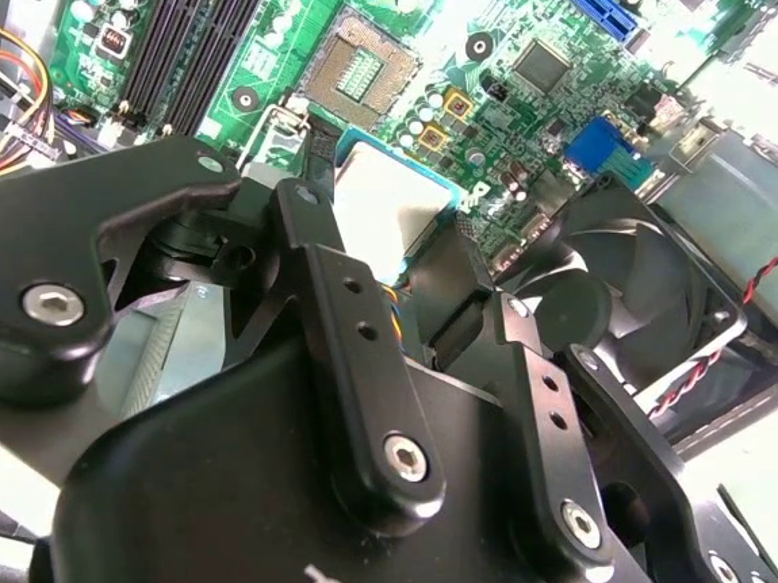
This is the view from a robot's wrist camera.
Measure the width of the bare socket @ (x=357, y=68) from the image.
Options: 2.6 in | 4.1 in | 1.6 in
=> 1.6 in
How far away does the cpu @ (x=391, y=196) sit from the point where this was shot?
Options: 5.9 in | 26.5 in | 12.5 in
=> 5.9 in
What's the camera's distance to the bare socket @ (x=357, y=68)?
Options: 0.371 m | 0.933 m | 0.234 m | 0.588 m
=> 0.234 m
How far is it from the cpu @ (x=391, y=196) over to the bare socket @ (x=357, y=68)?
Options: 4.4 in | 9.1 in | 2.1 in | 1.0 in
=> 4.4 in
